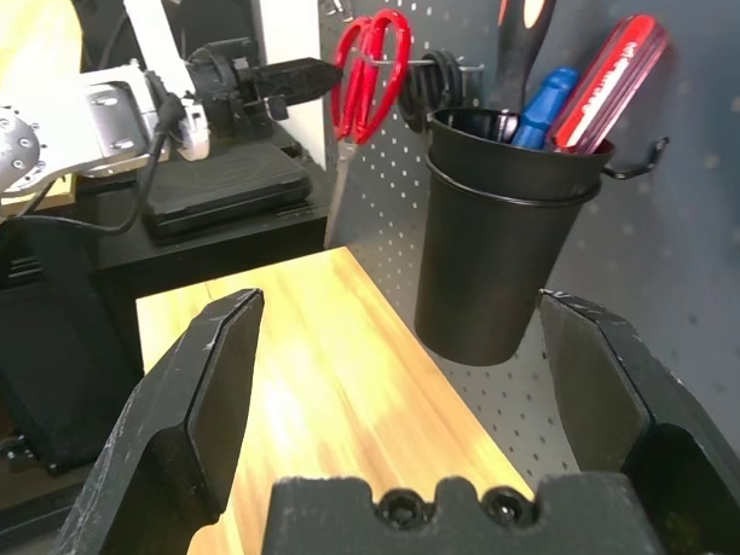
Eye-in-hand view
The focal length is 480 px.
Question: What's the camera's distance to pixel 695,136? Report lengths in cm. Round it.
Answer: The range from the camera to pixel 695,136 is 22cm.

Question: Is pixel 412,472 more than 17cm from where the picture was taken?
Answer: yep

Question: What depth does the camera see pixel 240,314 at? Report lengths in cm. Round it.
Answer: Pixel 240,314 sits 11cm from the camera.

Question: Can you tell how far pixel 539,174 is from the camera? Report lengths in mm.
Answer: The z-distance from the camera to pixel 539,174 is 195mm.

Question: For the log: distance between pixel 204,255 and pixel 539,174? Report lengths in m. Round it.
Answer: Measured point to point, pixel 204,255 and pixel 539,174 are 0.81m apart.

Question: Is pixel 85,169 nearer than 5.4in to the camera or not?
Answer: nope

